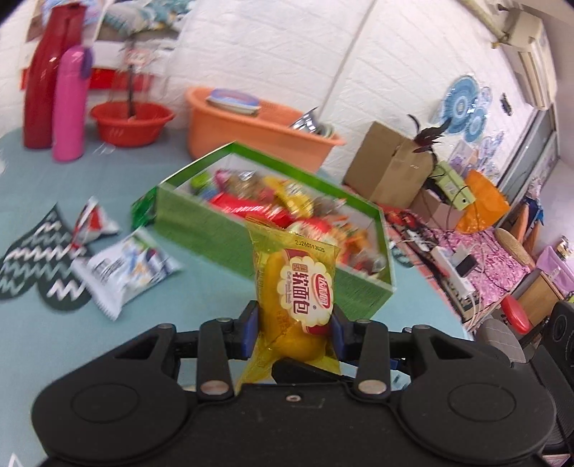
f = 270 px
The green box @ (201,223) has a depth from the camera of 264 millimetres.
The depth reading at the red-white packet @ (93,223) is 222 millimetres.
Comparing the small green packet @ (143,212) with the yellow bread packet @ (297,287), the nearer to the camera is the yellow bread packet.
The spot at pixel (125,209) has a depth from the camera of 296 millimetres.
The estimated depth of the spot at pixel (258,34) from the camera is 483 millimetres.
